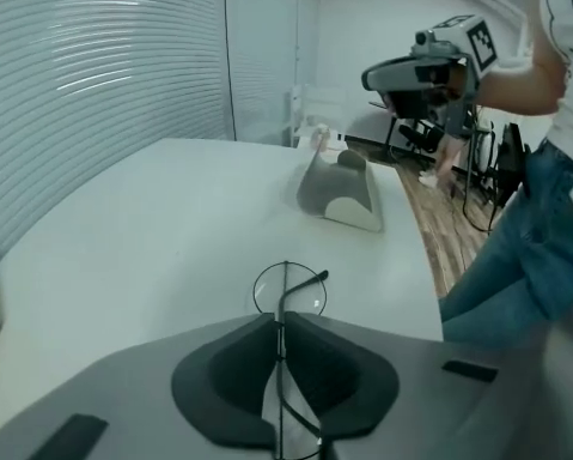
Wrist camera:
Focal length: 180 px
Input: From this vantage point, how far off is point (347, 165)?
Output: 29.0 cm
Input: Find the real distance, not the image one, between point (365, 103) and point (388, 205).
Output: 312.2 cm
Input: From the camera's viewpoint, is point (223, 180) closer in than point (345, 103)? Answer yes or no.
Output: Yes
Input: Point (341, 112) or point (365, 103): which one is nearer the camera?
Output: Point (341, 112)
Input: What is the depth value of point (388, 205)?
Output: 23.2 cm
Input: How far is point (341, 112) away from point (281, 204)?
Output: 153.8 cm
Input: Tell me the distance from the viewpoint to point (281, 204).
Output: 21.5 cm
